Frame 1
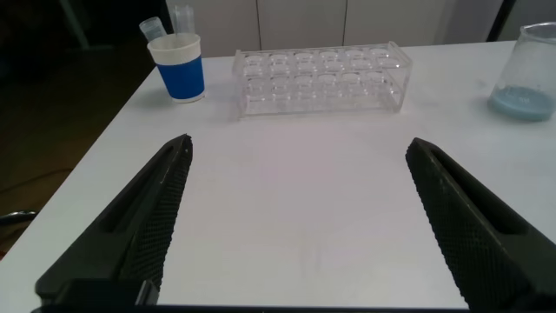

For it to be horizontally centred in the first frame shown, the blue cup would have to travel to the right.
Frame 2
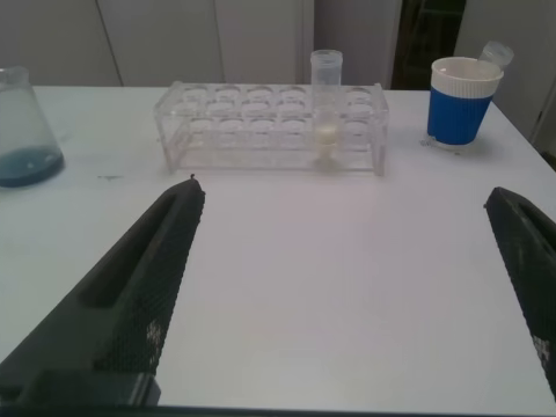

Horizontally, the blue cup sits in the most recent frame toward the right.
